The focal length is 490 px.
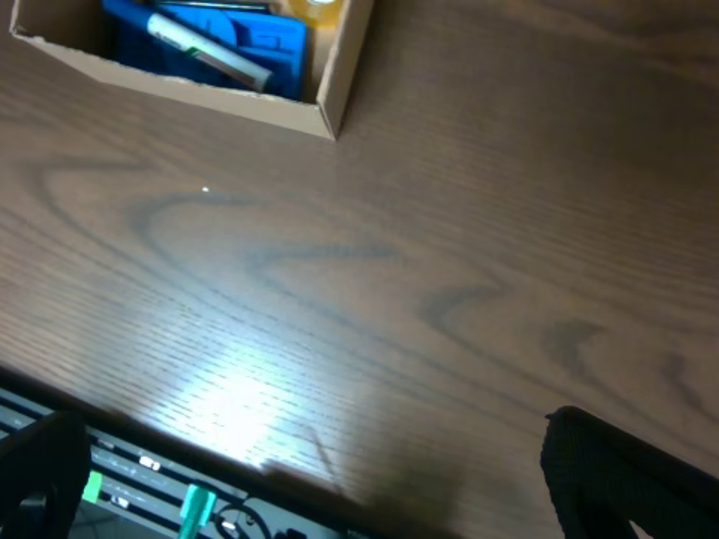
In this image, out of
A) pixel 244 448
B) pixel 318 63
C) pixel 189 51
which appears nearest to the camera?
pixel 189 51

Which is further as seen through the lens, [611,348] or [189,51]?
[611,348]

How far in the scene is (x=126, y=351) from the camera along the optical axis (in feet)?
1.225

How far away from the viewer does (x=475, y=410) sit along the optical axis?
37.2cm

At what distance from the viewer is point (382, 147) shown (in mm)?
359

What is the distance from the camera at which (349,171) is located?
0.361 metres

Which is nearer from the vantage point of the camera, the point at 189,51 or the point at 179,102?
the point at 189,51

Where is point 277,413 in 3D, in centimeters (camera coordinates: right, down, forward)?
(-6.4, 11.3, 37.5)

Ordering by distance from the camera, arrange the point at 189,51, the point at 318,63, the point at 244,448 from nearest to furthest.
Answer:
the point at 189,51
the point at 318,63
the point at 244,448

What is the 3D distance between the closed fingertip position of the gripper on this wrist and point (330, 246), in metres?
0.276

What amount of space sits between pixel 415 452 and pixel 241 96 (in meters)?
0.282

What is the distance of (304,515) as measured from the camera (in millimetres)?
355

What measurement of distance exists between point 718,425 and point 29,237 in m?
0.539

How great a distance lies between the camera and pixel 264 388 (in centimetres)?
37.4

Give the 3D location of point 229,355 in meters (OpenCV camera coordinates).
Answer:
(-0.102, 0.067, 0.372)

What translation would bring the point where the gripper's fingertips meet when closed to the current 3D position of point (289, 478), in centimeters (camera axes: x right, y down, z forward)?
(-4.5, 13.0, 28.4)

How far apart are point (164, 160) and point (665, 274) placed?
0.376m

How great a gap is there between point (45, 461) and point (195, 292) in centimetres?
30.3

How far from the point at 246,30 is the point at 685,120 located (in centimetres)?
31.0

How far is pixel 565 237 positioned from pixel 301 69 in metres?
0.222

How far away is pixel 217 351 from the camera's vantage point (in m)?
0.372

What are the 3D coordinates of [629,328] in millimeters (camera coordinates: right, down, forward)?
(191, 42, 366)

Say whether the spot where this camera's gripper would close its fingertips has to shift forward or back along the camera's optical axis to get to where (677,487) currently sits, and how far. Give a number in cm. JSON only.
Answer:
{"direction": "back", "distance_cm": 2.4}

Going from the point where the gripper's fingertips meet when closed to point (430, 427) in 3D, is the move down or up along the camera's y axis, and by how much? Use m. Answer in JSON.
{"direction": "down", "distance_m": 0.085}

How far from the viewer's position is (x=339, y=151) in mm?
360

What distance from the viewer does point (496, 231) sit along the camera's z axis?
363mm

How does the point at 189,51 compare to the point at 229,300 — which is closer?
the point at 189,51
